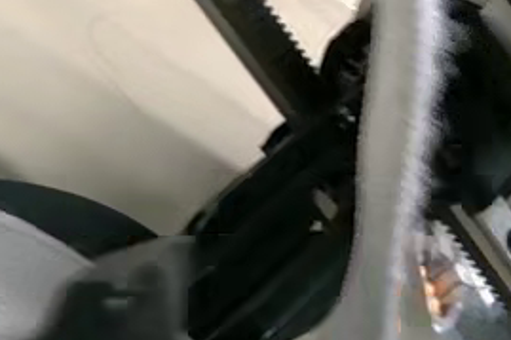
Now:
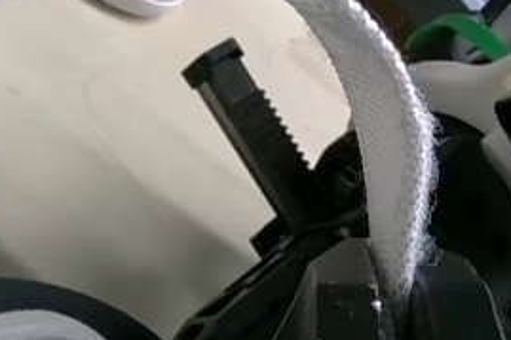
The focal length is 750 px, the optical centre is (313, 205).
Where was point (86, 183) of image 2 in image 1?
[91, 113]
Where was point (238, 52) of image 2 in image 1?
out of view
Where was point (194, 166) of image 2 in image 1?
[203, 101]
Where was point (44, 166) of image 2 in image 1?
[47, 96]
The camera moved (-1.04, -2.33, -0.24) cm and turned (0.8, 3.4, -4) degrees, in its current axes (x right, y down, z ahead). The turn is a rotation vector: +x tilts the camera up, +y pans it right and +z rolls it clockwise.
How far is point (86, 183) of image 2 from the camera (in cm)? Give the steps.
Same point in image 1: (91, 113)
Lens distortion: small
Corrected for the turn = (91, 113) rotated by (-0.8, -3.4, 4) degrees = (49, 105)
Parallax in y = 105 - 183 = -78 px
Pixels from centre = 105 - 205 = -100 px
Depth = (focal length * move down - pixels from centre * move ahead) / parallax = (750 * (-2.33) - (-100) * (-0.24)) / (-78) = (-1747.5 - 24) / (-78) = -1771.5 / (-78) = 22.7 cm
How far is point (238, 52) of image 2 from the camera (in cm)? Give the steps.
Same point in image 1: out of view, so can't triangulate
Depth: about 18.3 cm
